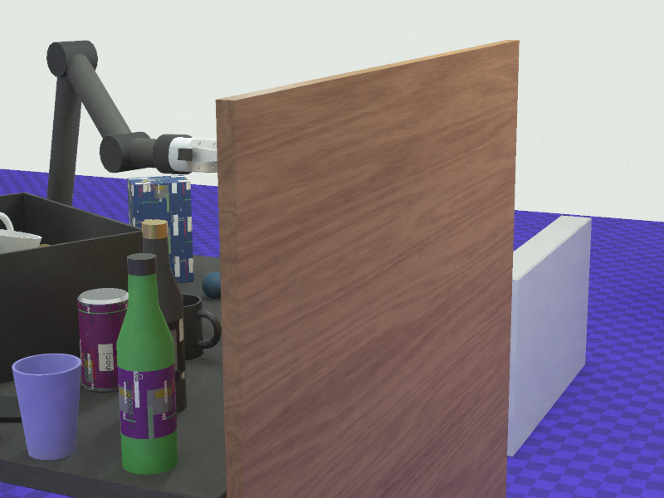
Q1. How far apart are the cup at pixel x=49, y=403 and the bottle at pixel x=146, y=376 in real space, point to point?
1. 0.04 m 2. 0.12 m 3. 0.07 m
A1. 2

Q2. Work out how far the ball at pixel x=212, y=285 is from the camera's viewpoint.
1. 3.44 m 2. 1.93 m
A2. 2

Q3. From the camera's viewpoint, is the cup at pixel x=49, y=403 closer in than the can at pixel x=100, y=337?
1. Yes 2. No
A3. 1

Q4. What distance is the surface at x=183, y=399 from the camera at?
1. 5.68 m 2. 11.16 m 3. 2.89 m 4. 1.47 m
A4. 4

